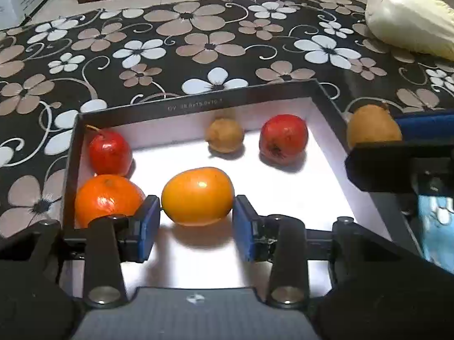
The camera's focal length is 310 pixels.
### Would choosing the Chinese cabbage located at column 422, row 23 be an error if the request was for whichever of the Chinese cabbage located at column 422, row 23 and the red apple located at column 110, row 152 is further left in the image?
yes

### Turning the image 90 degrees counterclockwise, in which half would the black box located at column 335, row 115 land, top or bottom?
top

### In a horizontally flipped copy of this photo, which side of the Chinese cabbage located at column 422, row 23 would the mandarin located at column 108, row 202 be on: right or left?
right

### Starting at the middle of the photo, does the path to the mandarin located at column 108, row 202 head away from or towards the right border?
away from

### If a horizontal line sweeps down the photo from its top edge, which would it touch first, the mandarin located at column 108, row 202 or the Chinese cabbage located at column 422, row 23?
the Chinese cabbage

